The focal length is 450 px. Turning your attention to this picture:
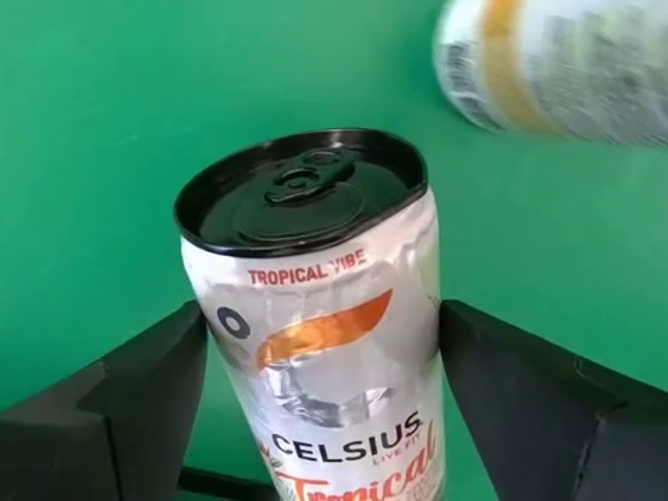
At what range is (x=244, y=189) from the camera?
102mm

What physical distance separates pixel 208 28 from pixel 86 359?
0.432ft

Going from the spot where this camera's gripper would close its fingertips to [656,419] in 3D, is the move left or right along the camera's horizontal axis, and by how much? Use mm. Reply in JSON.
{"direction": "right", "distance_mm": 40}

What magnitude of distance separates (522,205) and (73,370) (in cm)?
19.0

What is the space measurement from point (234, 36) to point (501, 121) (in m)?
0.090

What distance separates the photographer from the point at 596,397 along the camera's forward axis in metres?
0.066

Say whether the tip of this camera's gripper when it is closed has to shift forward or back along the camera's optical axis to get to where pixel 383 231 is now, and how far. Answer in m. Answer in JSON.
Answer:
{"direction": "back", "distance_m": 0.029}

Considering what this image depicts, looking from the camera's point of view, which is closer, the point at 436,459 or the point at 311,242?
the point at 311,242

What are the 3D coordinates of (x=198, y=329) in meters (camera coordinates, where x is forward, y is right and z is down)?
(0.090, -0.028, 0.016)

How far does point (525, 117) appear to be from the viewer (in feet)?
0.433

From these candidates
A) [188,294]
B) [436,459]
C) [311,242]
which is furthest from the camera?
[188,294]

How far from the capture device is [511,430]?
3.25 inches

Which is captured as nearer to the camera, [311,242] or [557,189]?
[311,242]

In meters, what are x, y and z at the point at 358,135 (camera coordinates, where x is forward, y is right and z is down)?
(0.109, 0.006, -0.027)

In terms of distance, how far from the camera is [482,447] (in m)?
0.092

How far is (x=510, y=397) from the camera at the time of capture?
8.3 cm

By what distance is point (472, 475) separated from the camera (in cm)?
22.7

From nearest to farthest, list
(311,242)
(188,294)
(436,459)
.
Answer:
(311,242) < (436,459) < (188,294)

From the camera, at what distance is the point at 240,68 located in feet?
0.487

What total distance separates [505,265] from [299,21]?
0.404 ft

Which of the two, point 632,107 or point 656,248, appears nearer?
point 632,107

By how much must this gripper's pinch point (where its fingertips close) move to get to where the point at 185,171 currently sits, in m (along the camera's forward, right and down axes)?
(0.046, -0.052, -0.046)

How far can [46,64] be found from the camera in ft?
0.446

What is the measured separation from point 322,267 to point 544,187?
13.7 centimetres

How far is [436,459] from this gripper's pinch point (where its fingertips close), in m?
0.041

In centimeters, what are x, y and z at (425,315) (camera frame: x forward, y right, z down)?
(9.3, 1.8, 1.3)
